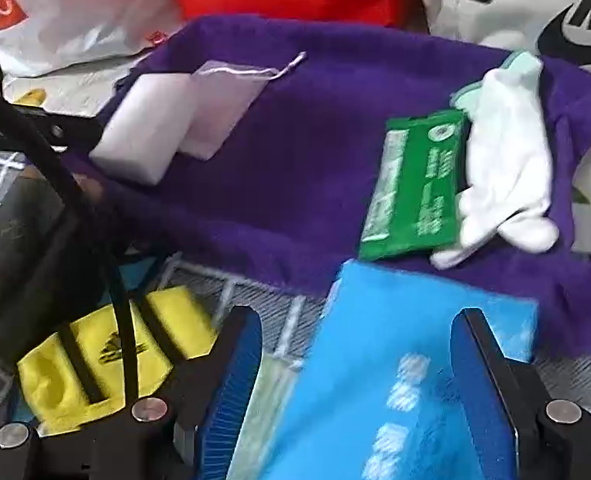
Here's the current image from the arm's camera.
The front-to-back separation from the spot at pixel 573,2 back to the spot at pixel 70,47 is 6.6 in.
